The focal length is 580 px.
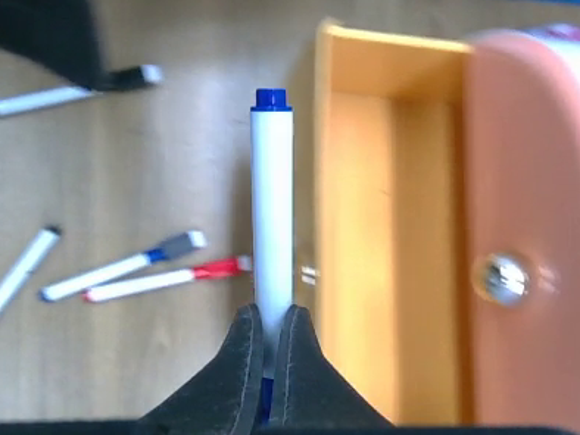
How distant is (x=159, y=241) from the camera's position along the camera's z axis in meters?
0.399

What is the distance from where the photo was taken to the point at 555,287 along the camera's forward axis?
0.208 meters

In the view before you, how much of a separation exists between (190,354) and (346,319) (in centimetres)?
13.3

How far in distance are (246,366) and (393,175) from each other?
0.810 feet

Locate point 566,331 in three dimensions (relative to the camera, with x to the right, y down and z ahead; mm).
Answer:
(99, 41, 202)

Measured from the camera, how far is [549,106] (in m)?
0.214

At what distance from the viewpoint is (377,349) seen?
12.61 inches

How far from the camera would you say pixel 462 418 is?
328mm

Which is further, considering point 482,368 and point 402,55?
point 402,55

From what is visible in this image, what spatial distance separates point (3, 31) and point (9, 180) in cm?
19.1

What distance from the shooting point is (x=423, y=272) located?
0.331 metres

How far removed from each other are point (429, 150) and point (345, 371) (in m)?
0.136

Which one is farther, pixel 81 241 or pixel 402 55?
pixel 81 241

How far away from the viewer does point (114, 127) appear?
0.400 metres

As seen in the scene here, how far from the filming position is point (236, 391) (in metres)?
0.089

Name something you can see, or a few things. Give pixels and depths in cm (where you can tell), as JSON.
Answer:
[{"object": "open orange drawer", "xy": [393, 256], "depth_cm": 32.8}, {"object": "blue cap", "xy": [267, 397]}]

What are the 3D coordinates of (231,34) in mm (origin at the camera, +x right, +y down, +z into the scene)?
(-42, -132, 426)

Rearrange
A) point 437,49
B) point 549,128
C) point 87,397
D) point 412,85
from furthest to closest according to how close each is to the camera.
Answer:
point 87,397, point 412,85, point 437,49, point 549,128
